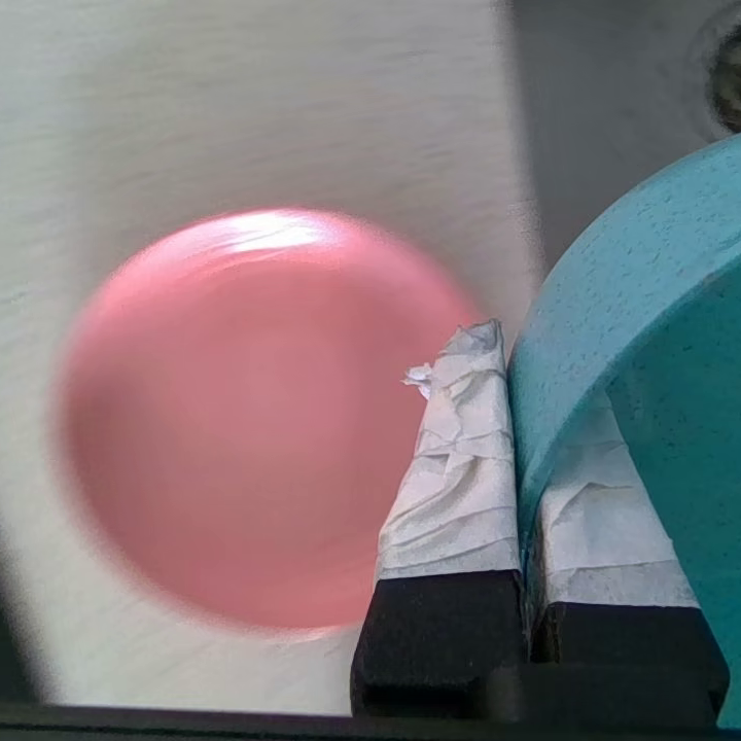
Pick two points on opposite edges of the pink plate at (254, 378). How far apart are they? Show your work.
True size ≈ 19.4 cm
Endpoints: (172, 593), (318, 212)
Apparent size = √((318 - 172)² + (593 - 212)²) = 408 px
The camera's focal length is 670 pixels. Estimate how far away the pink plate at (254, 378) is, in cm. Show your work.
Distance = focal length × true size / apparent size = 670 × 19.4 / 408 = 31.9 cm
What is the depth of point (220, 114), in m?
0.297
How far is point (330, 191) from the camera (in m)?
0.309
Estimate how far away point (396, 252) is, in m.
0.300
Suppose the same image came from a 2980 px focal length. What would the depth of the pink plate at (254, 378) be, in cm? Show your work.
Distance = focal length × true size / apparent size = 2980 × 19.4 / 408 = 141.7 cm
